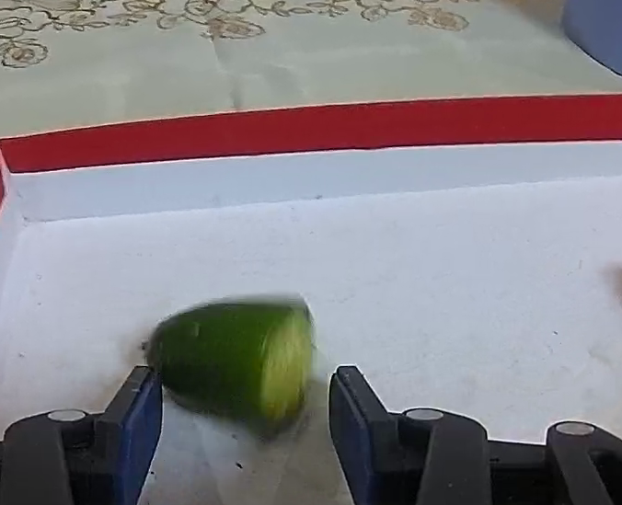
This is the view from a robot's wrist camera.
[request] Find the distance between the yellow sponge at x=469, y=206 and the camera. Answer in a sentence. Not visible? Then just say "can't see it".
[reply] can't see it
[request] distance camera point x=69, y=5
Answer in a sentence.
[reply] That's 38.7 cm.
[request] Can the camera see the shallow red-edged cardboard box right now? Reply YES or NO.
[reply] YES
